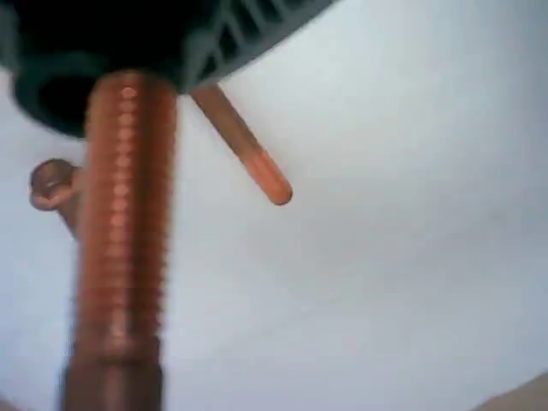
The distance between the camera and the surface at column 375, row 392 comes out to 26.3cm.
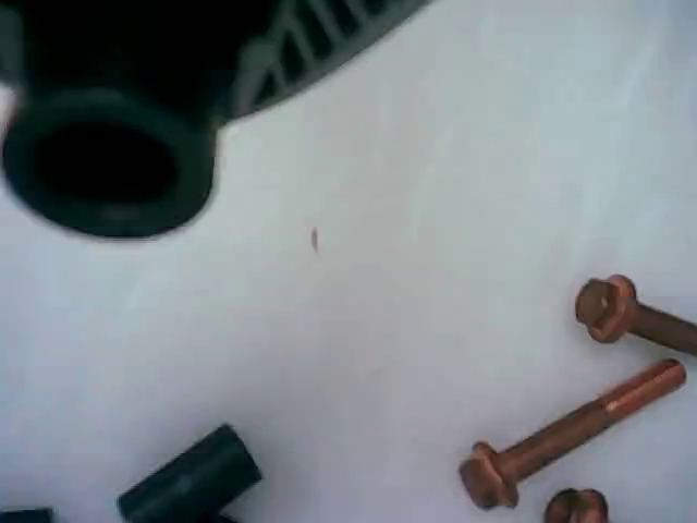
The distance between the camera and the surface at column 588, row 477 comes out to 27.1cm.
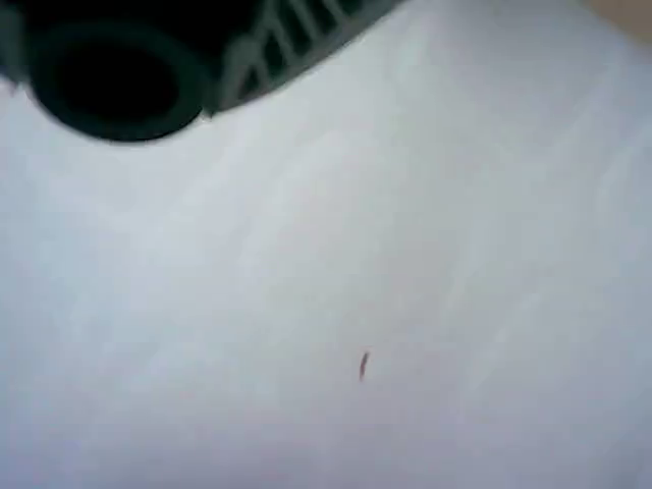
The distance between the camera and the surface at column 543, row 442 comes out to 29.1cm.
